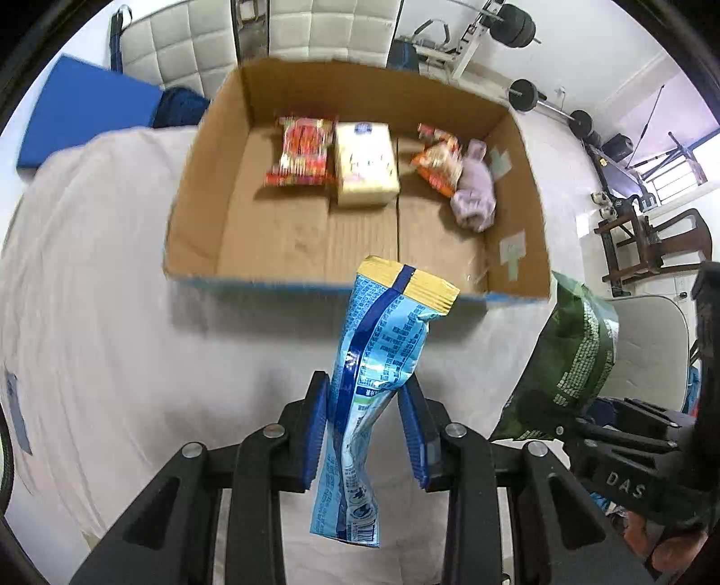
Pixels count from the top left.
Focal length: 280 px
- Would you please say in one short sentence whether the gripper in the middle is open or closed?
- The gripper is partly open, with its jaws on either side of a packet.
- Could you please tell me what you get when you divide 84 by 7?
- It's twelve.
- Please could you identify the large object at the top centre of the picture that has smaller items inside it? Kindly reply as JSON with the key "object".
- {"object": "open cardboard box"}
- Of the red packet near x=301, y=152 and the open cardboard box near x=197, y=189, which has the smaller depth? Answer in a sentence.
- The open cardboard box is closer to the camera.
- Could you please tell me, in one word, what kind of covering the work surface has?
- Cloth
